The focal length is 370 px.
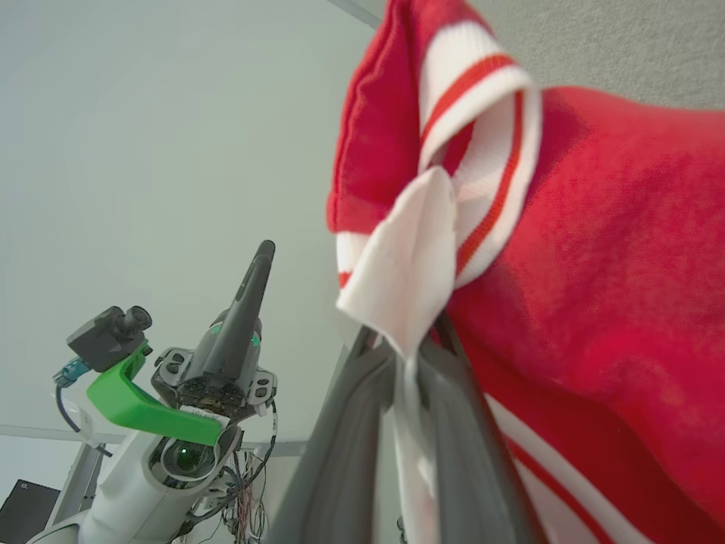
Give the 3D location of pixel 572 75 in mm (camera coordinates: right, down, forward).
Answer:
(136, -128, 227)

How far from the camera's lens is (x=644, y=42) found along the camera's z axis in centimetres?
18.6

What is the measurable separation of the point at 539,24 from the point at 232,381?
1.130 ft

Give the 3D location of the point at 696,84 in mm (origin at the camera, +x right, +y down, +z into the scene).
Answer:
(156, -88, 156)

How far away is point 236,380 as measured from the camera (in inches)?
10.12

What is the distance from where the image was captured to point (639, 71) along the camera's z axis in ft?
0.606

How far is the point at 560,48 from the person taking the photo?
24.2cm

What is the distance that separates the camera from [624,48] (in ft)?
0.646

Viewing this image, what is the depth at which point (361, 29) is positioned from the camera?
0.860 m

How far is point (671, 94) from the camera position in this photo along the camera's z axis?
0.166 metres

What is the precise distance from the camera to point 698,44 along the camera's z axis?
159 mm

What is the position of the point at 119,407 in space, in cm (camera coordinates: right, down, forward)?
(-14.1, 7.9, 22.6)

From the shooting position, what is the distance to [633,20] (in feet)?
0.641
